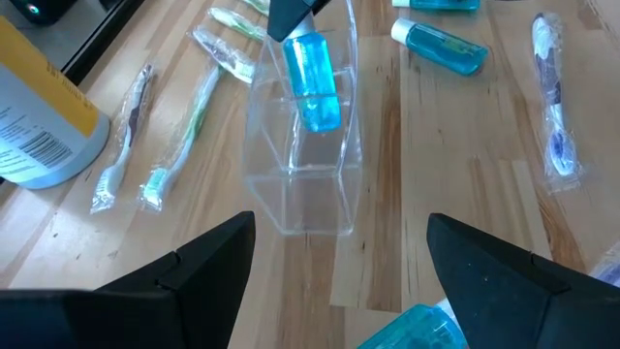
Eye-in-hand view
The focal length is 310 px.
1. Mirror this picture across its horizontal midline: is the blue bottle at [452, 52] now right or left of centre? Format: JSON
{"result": "right"}
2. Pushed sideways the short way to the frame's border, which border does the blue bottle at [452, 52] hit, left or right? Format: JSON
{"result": "right"}
